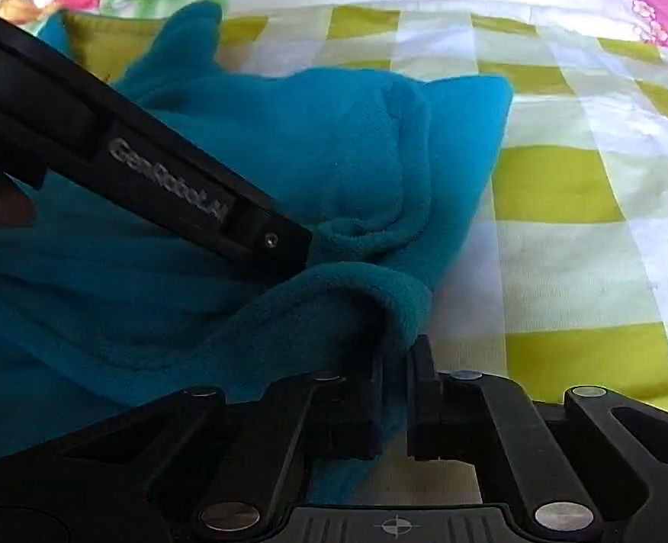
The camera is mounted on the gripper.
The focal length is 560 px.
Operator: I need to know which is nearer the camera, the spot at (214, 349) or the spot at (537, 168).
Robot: spot at (214, 349)
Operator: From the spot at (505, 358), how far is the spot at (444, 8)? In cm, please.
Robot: 35.1
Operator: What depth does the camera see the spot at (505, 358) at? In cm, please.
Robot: 17.2
